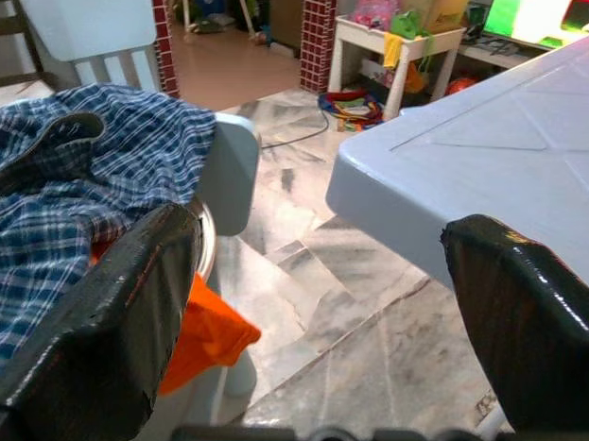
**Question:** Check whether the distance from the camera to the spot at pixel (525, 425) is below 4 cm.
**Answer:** No

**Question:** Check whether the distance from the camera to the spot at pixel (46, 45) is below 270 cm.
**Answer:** Yes

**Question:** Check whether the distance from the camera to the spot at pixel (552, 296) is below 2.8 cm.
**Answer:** No

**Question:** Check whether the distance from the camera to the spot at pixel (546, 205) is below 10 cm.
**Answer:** No

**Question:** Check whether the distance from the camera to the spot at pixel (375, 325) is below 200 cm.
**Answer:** Yes

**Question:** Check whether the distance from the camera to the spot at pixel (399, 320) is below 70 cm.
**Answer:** No

